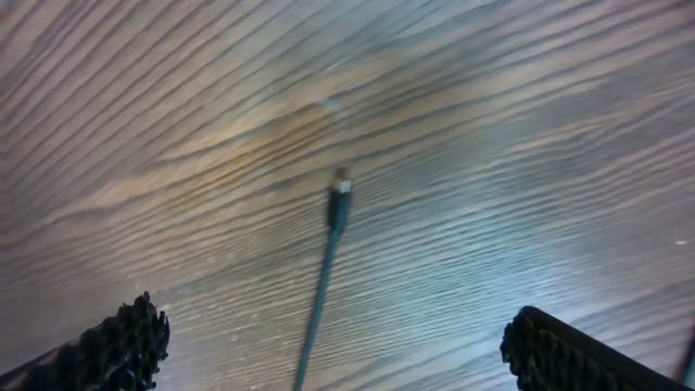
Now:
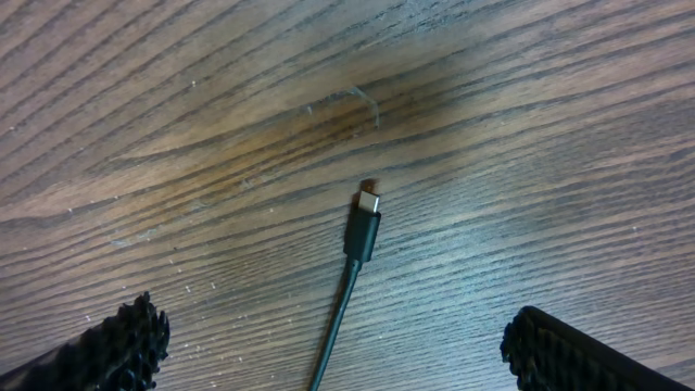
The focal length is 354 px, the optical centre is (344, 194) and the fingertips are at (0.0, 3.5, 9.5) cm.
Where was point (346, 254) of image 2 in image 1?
[329, 227]
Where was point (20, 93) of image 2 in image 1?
[86, 116]
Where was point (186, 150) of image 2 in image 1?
[205, 151]
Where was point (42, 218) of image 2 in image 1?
[103, 208]
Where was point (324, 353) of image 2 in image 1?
[315, 311]
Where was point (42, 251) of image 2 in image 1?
[103, 234]
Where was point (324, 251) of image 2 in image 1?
[312, 225]
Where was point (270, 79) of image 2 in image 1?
[263, 96]
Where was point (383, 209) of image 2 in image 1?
[355, 190]
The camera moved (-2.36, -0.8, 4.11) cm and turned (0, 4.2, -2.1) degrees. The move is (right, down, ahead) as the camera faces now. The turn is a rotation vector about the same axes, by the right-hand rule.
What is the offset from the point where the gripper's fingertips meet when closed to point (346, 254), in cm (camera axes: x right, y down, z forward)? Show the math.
Match in image 1: (329, 227)
Lens distortion: small
Without the rotation = (329, 227) rotated by (0, -4.2, 2.1) degrees = (302, 226)
Parallax in x = 302 - 346 = -44 px
Pixels from centre = 302 - 344 = -42 px
Depth = (focal length · move right - pixels from centre · move ahead) / parallax = (354 · (-2.36) - (-42) · 4.11) / (-44) = (-835.44 - (-172.62)) / (-44) = -662.82 / (-44) = 15.1 cm
Right of the camera = (x - centre x) · depth / focal length = (346 - 344) · 15.1 / 354 = 0.1 cm
Down from the camera = (y - centre y) · depth / focal length = (254 - 194) · 15.1 / 354 = 2.6 cm
Offset = (right, down, depth) - fingertips = (0.1, 2.6, 15.1) - (0.0, 3.5, 9.5) = (0.1, -0.9, 5.6) cm
If I closed now, would that point be between the fingertips? no
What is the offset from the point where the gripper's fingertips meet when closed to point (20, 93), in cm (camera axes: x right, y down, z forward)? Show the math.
Match in image 1: (86, 116)
Lens distortion: small
Without the rotation = (86, 116) rotated by (0, -4.2, 2.1) degrees = (47, 101)
Parallax in x = 47 - 20 = 27 px
Pixels from centre = 47 - 344 = -297 px
Depth = (focal length · move right - pixels from centre · move ahead) / parallax = (354 · (-2.36) - (-297) · 4.11) / 27 = (-835.44 - (-1220.67)) / 27 = 385.23 / 27 = 14.3 cm
Right of the camera ≈ -13.3 cm
Down from the camera ≈ -4.1 cm
Offset = (right, down, depth) - fingertips = (-13.3, -4.1, 14.3) - (0.0, 3.5, 9.5) = (-13.3, -7.6, 4.8) cm
If I closed now, would that point be between the fingertips? no
